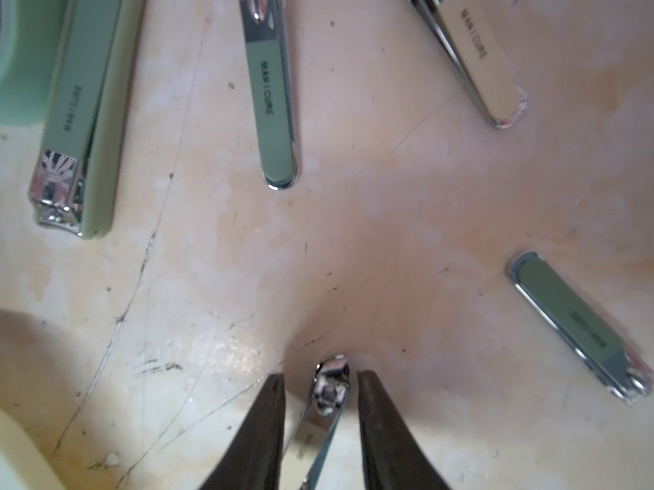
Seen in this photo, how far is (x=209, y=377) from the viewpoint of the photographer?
106 mm

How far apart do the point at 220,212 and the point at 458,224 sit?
0.280ft

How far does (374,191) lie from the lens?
98 millimetres

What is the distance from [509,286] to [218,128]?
11.6cm

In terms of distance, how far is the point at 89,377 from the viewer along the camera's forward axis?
106 mm

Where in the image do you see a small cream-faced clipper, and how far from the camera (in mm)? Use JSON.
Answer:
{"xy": [329, 390], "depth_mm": 103}

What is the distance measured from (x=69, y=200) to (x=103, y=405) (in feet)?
0.254

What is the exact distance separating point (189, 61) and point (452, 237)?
108 millimetres

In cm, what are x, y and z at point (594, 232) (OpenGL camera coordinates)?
(9.2, 0.4, -9.9)

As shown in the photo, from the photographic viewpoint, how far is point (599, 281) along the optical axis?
3.98 inches

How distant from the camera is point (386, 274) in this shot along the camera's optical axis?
4.00 inches

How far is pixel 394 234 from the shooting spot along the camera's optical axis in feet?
0.328

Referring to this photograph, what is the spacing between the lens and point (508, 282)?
10.1 cm

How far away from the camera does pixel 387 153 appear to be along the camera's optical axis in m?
0.096

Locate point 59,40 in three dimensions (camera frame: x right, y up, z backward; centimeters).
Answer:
(-8.3, 5.9, -8.1)
